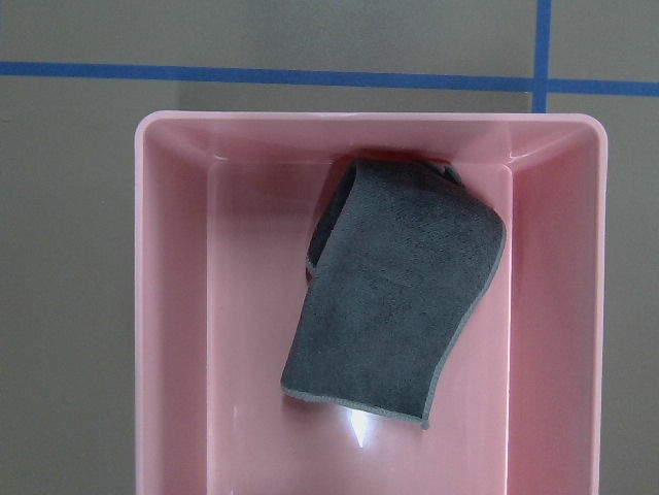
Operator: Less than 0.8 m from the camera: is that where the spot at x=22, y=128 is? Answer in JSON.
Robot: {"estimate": true}
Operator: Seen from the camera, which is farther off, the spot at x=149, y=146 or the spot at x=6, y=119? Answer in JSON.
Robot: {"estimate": "spot at x=6, y=119"}
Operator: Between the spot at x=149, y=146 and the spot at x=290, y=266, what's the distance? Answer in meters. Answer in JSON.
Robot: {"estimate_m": 0.135}
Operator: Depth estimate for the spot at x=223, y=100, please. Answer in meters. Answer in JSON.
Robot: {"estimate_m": 0.350}
